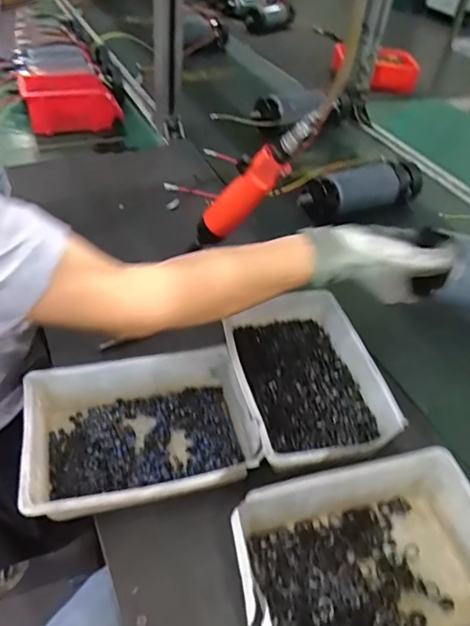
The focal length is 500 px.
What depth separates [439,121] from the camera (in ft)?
3.955

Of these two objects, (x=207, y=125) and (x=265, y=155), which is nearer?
(x=265, y=155)

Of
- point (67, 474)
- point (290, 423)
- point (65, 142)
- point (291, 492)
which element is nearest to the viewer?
point (291, 492)

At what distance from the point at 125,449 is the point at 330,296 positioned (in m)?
0.292

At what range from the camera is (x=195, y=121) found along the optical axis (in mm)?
1128

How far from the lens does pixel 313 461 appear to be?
1.445ft

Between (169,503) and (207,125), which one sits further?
(207,125)

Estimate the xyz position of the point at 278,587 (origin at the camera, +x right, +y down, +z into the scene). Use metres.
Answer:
(0.035, 0.219, 0.400)

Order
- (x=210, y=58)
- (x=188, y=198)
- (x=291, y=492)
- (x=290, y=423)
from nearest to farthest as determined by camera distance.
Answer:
(x=291, y=492), (x=290, y=423), (x=188, y=198), (x=210, y=58)

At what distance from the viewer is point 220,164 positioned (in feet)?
3.322

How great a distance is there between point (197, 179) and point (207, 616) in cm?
72.6

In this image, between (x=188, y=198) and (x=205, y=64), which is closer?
(x=188, y=198)

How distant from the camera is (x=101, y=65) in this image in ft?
3.591

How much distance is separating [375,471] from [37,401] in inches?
12.39

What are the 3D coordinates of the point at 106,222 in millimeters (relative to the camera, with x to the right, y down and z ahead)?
(-205, -144, 797)

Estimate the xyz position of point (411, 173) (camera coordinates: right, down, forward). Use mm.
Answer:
(307, -243, 875)

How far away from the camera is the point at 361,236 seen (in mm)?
479

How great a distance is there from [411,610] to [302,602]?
0.291 ft

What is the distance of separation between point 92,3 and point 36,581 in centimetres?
166.5

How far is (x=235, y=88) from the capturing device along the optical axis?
1410mm

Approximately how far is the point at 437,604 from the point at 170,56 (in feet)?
3.055

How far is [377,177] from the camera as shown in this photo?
83.8cm

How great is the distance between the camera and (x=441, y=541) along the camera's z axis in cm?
43.9
